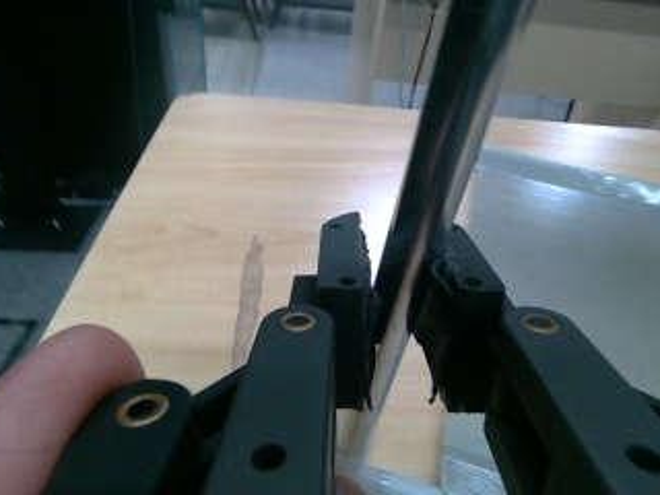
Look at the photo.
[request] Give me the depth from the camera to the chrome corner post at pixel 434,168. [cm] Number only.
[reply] 7
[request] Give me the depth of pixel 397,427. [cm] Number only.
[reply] 15
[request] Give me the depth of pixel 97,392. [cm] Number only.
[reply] 6
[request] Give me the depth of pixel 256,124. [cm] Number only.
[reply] 34
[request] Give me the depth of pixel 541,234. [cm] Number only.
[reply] 26
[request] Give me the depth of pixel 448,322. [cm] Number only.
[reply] 8
